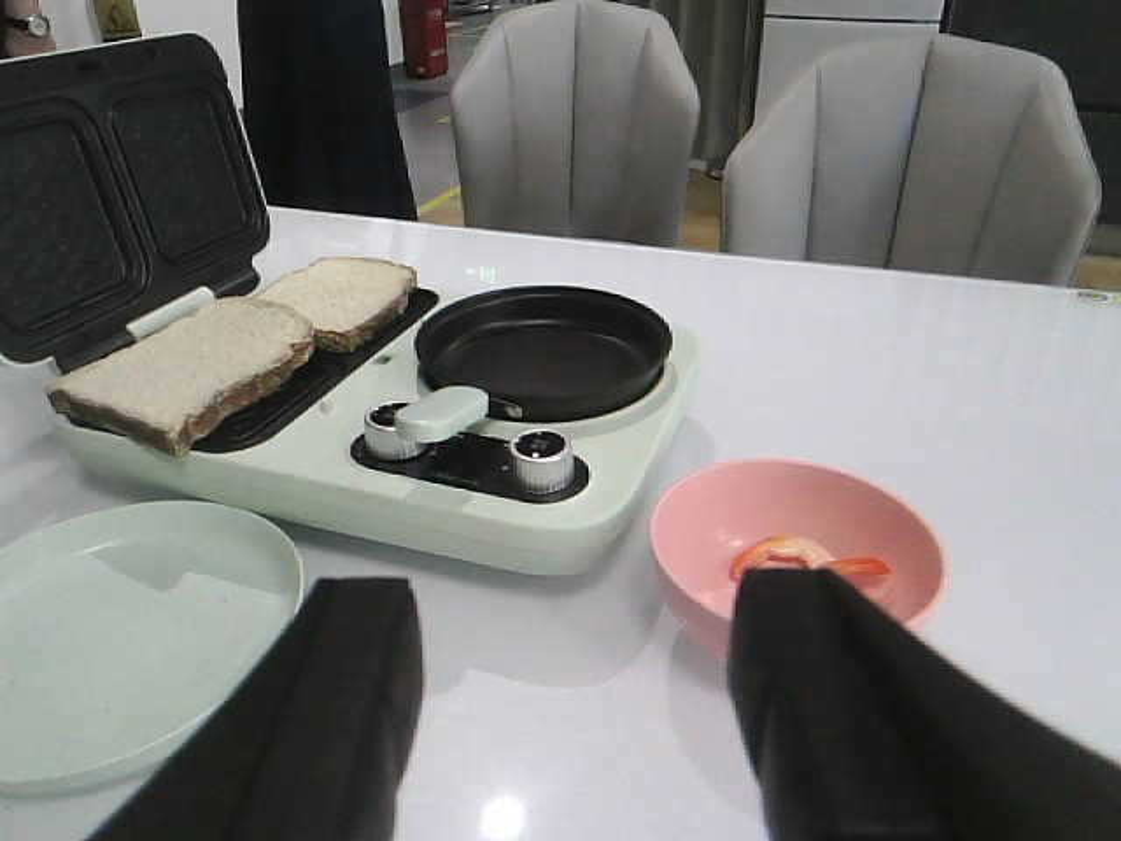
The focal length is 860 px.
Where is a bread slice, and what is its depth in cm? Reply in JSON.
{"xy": [165, 389], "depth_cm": 49.0}
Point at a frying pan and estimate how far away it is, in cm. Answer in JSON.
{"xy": [554, 351], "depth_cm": 58.3}
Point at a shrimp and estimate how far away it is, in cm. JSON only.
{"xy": [783, 551], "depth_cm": 45.3}
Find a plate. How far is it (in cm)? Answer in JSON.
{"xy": [137, 608], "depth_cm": 44.2}
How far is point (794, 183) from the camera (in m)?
1.266
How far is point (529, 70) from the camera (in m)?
1.753
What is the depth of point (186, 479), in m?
0.481
